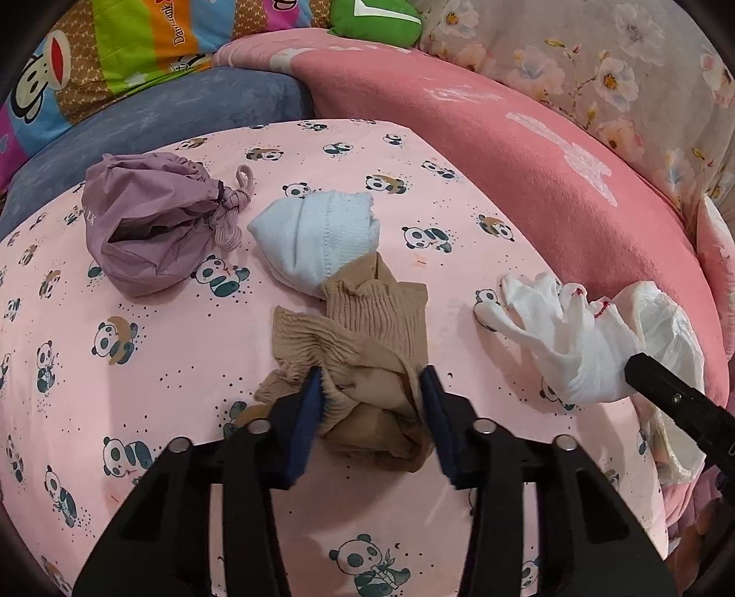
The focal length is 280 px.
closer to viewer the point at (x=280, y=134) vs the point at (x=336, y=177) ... the point at (x=336, y=177)
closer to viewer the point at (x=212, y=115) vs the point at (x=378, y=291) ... the point at (x=378, y=291)
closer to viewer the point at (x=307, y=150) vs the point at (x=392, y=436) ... the point at (x=392, y=436)
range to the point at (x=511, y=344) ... 15.7 cm
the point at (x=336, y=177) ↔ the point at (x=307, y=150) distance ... 5.5 cm
